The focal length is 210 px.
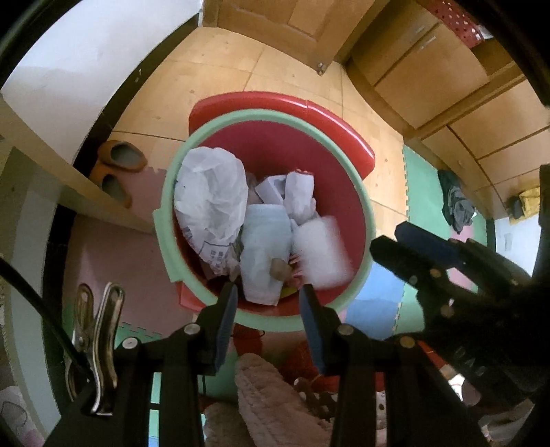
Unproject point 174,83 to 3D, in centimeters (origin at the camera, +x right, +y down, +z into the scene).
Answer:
(-41.4, -69.0, 70.7)

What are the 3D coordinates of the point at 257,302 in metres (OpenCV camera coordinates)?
(-0.010, 0.078, 0.237)

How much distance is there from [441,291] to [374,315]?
86.4 centimetres

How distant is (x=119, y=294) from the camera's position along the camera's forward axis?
61mm

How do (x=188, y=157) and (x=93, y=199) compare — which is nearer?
(x=188, y=157)

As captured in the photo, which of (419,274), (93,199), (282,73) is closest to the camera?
(419,274)

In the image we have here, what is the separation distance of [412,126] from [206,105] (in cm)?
121.8

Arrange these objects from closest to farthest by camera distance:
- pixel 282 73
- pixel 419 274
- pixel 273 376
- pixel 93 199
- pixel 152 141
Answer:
1. pixel 419 274
2. pixel 93 199
3. pixel 273 376
4. pixel 152 141
5. pixel 282 73

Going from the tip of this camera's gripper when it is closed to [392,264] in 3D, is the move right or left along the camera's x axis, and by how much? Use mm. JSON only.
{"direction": "right", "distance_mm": 76}

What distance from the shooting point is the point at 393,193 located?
89.5 centimetres

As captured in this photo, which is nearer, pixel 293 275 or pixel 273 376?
pixel 293 275

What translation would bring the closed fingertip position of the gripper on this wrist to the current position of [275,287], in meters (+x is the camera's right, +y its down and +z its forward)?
(0.011, 0.029, 0.118)

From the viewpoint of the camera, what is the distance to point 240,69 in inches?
31.31

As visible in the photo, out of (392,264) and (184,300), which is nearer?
(392,264)

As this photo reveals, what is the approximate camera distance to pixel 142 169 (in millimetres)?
633

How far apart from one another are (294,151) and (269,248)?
5.43 inches

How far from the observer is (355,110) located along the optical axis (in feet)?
3.021

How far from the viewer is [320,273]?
241 mm

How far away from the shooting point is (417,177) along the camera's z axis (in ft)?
3.183

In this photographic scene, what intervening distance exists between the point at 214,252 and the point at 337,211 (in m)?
0.188

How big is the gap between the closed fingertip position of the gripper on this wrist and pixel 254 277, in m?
0.113

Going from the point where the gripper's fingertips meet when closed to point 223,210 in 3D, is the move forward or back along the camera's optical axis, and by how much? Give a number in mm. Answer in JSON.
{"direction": "forward", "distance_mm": 79}

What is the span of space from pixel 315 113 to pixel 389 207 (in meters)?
0.820

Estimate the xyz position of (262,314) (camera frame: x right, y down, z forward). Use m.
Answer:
(-0.003, 0.071, 0.179)

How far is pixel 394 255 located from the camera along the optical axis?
109 mm

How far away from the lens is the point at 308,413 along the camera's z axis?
0.310 meters

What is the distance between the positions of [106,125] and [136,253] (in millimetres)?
532
